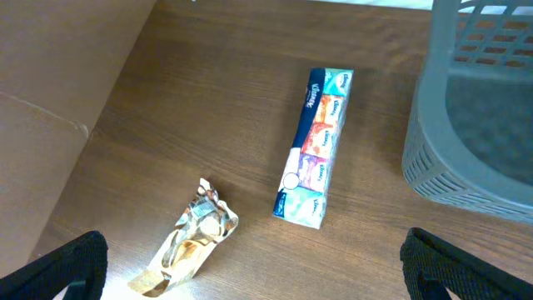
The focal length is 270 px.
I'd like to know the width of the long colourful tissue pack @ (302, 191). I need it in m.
It's about 0.070 m across.

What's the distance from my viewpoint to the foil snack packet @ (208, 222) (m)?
Around 0.441 m.

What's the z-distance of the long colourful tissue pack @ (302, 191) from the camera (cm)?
Around 41.4 cm.

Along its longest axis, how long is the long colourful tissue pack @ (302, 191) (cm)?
Estimated 26.3 cm.

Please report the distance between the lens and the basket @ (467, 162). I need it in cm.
Somewhere near 17.6 cm.

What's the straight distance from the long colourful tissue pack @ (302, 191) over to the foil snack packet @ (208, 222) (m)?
Roughly 0.162 m.

